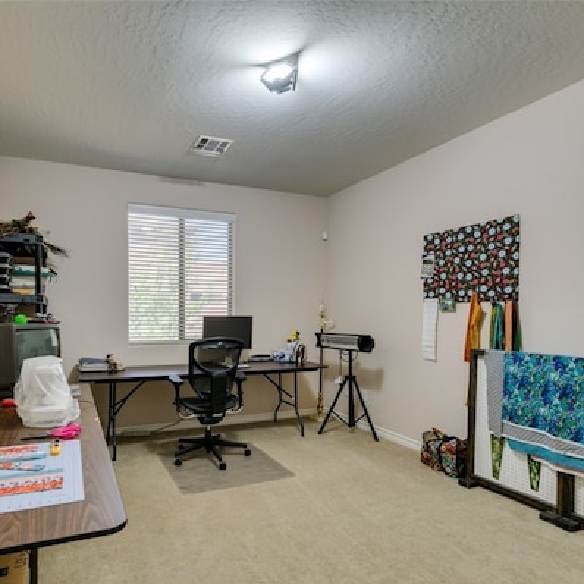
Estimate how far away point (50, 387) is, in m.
1.85
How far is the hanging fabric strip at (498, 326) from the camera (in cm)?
298.6
